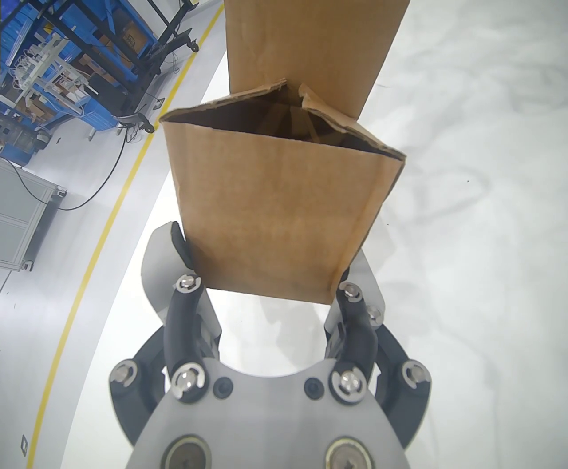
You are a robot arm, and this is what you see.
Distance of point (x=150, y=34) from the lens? 224.1cm.
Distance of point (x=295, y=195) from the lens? 8.4cm.
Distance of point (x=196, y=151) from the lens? 7.6cm.
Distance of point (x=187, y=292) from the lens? 8.1cm.
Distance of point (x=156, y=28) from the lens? 235.1cm.
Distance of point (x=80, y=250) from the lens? 169.6cm.
